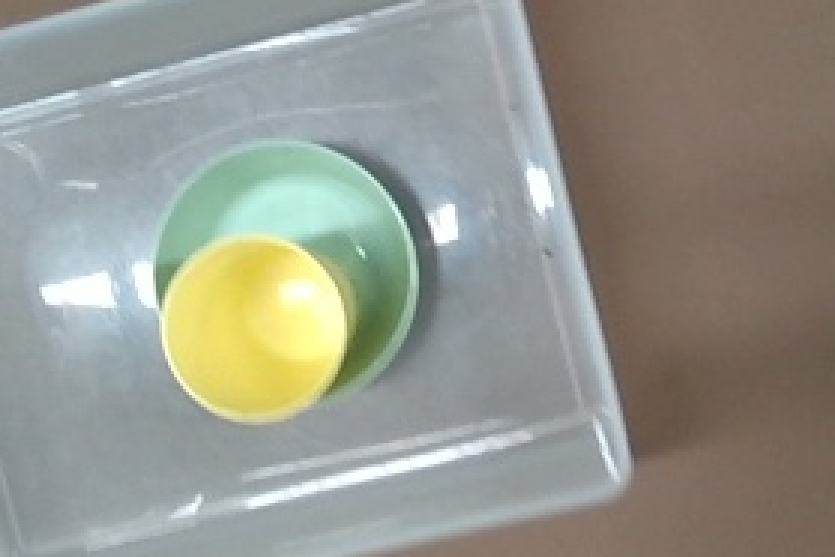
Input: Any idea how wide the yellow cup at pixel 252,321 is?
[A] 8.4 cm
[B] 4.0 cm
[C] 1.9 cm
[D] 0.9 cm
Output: A
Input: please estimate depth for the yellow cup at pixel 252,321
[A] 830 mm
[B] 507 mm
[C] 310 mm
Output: B
